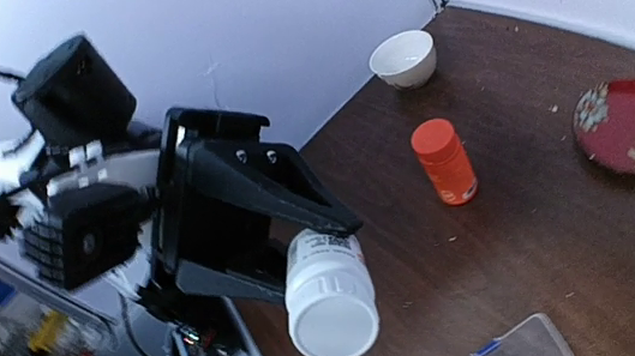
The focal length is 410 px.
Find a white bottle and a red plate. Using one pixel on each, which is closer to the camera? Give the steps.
White bottle: at (329, 287), depth ≈ 12.9 cm
Red plate: at (628, 121), depth ≈ 39.1 cm
Depths: 12.9 < 39.1
Closer to the camera: white bottle
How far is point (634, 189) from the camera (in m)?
0.356
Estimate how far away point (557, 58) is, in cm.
51.6
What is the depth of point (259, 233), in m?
0.229
